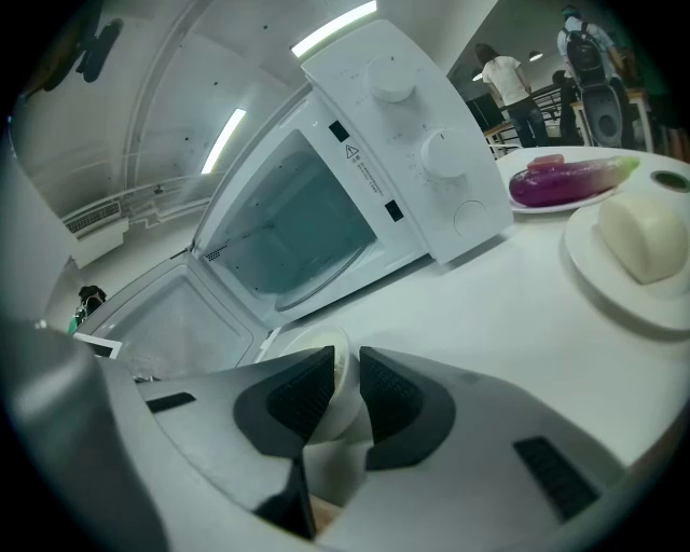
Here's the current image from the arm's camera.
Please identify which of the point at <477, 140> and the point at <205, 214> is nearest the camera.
point at <477, 140>

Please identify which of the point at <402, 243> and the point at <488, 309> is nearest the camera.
point at <488, 309>

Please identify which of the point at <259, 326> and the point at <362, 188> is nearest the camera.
point at <362, 188>

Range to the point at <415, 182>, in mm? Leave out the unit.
123

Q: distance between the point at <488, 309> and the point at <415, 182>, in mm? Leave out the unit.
122

